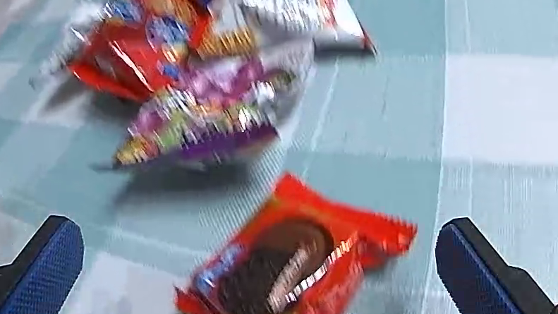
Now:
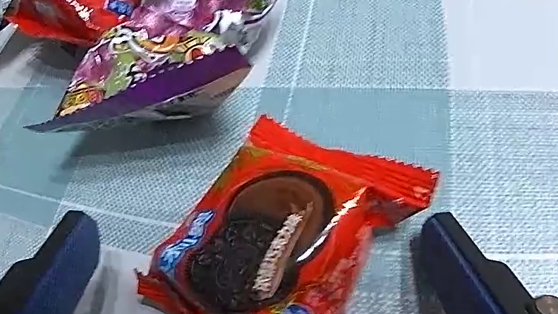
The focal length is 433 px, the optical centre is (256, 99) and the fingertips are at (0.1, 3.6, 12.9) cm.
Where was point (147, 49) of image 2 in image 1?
[196, 112]
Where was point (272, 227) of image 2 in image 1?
[283, 259]
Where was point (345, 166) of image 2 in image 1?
[346, 216]
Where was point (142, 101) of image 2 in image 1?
[191, 156]
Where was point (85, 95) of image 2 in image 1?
[141, 146]
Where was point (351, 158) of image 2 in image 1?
[352, 211]
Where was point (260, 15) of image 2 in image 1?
[289, 89]
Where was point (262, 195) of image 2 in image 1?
[279, 234]
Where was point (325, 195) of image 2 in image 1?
[327, 237]
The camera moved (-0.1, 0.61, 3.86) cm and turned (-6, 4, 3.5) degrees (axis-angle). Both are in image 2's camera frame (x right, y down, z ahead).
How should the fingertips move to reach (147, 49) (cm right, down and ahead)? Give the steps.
Match in image 1: (196, 112)
Lens distortion: too large to triangulate
Estimated depth ≈ 17.0 cm
Right of the camera = (x - centre x) * depth / focal length = (147 - 256) * 17.0 / 433 = -4.3 cm
Down from the camera = (y - centre y) * depth / focal length = (49 - 99) * 17.0 / 433 = -2.0 cm
From the fingertips = (right, down, depth) - fingertips = (-4.3, -2.0, 17.0) - (0.1, 3.6, 12.9) = (-4.4, -5.6, 4.1) cm
Between the fingers? no
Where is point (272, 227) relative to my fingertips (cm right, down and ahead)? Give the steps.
Match in image 1: (283, 259)
Lens distortion: too large to triangulate
Estimated depth ≈ 10.9 cm
Right of the camera = (x - centre x) * depth / focal length = (272 - 256) * 10.9 / 433 = 0.4 cm
Down from the camera = (y - centre y) * depth / focal length = (227 - 99) * 10.9 / 433 = 3.2 cm
From the fingertips = (right, down, depth) - fingertips = (0.4, 3.2, 10.9) - (0.1, 3.6, 12.9) = (0.3, -0.4, -2.0) cm
Between the fingers? yes
